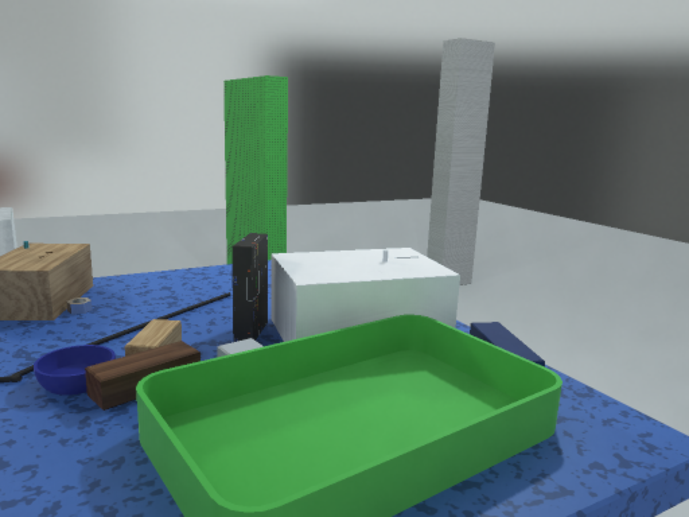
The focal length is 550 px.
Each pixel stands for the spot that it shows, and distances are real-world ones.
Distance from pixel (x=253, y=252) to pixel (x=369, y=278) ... 9.7 cm
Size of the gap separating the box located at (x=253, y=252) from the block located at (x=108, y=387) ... 5.5 cm
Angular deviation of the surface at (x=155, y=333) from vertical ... 90°
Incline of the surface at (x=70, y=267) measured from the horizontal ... 89°
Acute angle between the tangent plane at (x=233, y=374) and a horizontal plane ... 90°
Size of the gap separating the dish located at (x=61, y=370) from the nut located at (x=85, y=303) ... 12.0 cm
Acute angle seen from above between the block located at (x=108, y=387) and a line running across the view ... 45°
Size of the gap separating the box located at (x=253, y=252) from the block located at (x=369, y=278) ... 0.5 cm
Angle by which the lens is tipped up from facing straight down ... 76°
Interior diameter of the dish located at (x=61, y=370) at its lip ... 4.9 cm
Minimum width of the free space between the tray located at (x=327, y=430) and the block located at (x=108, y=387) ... 3.3 cm
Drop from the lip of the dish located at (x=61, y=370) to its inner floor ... 1.3 cm
